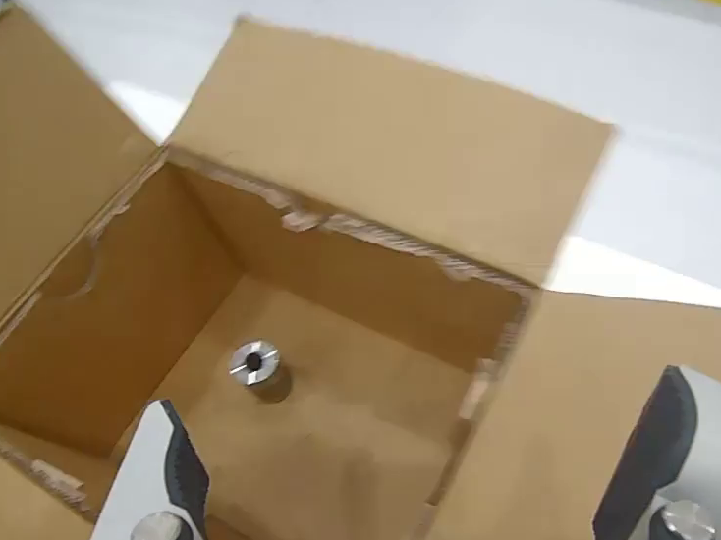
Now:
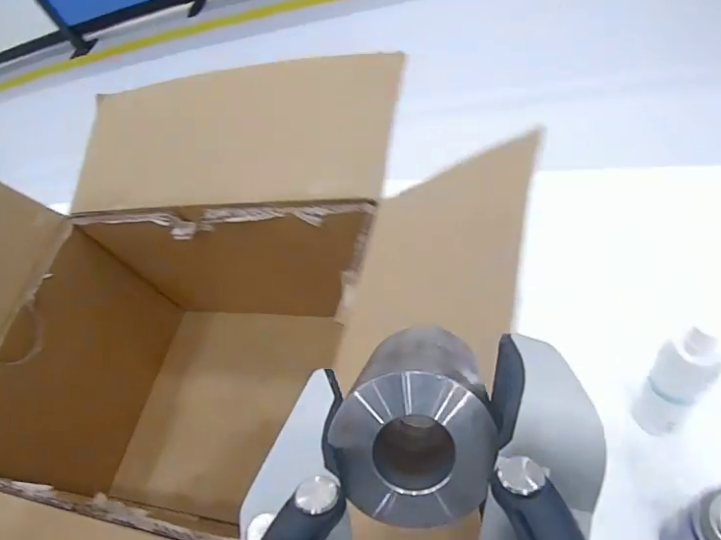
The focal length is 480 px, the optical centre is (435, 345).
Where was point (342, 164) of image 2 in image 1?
[511, 230]
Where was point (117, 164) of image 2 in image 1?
[242, 110]
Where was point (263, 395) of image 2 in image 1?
[308, 404]
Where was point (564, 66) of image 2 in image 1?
[663, 114]
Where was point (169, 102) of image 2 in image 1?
[324, 63]
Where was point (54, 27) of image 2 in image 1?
out of view
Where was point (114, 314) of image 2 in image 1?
[176, 263]
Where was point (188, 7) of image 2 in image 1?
out of view
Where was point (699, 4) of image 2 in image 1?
out of view
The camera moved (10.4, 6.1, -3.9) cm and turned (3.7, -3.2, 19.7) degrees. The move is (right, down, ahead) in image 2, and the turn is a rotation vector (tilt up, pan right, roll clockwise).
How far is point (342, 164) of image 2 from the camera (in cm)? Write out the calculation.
Same point in image 1: (511, 230)
Lens distortion: small
Corrected for the turn = (511, 230) rotated by (-3.7, 3.2, -19.7) degrees = (499, 238)
Disparity in x = 499 - 342 = 157 px
Pixels from centre = 499 - 435 = 64 px
Depth = (focal length * move right - pixels from centre * move ahead) / disparity = (480 * 10.4 - 64 * (-3.9)) / 157 = (4992 - (-249.6)) / 157 = 5241.6 / 157 = 33.4 cm
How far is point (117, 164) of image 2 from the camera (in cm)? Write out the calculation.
Same point in image 1: (242, 110)
Lens distortion: too large to triangulate
Depth by eye ≈ 40.3 cm
